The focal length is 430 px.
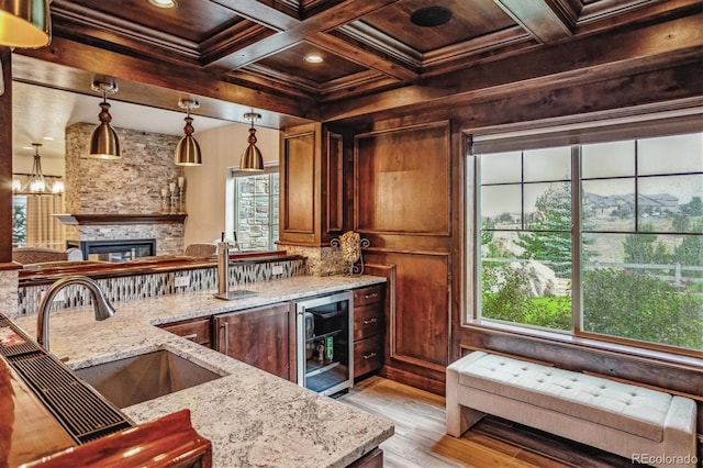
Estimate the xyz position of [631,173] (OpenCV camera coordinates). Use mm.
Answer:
(1881, -410, 2879)

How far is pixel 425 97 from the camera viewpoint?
3225 mm

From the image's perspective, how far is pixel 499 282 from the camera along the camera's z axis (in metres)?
3.49

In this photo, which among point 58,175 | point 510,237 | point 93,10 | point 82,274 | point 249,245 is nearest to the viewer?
point 93,10

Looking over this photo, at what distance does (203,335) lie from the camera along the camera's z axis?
8.48 ft

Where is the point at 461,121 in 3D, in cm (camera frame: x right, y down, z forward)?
(90, -91, 347)

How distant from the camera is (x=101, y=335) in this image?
2.05 meters

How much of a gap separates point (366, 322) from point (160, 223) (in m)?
5.36

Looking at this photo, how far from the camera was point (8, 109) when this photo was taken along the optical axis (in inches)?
87.4

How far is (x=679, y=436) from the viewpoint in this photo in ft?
6.93

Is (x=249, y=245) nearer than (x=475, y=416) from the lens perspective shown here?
No

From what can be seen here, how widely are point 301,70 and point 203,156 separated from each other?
4.55 m

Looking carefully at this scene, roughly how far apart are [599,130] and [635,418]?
5.83ft

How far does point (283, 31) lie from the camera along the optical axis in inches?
91.4

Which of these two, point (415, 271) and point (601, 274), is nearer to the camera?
point (601, 274)

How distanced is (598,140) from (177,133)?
681cm

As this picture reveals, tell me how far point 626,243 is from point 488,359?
1.23 m

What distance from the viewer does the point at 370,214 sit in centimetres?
410

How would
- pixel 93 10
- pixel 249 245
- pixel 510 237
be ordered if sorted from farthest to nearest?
pixel 249 245 > pixel 510 237 > pixel 93 10

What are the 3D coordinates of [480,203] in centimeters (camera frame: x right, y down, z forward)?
(107, -25, 356)

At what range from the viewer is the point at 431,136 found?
3650mm

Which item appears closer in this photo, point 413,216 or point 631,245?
point 631,245

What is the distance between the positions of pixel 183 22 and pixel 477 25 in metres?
1.70
